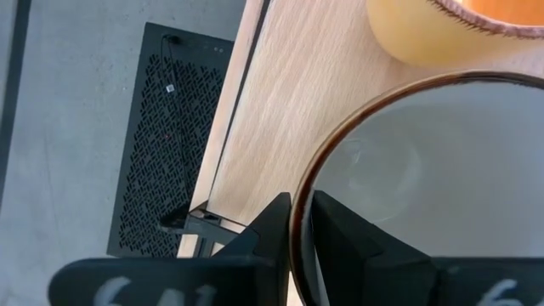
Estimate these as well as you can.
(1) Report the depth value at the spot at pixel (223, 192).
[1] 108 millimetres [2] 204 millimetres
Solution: [2]
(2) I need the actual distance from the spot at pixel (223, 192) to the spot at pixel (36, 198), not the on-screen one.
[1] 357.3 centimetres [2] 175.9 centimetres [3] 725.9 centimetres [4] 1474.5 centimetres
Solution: [2]
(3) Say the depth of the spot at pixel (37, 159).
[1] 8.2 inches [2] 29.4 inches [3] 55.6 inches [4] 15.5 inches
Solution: [3]
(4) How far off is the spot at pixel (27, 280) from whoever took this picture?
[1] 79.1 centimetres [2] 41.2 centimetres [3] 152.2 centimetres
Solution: [3]
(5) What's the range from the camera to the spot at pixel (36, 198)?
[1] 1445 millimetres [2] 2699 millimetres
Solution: [1]
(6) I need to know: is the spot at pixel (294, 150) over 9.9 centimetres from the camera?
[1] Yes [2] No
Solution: [1]
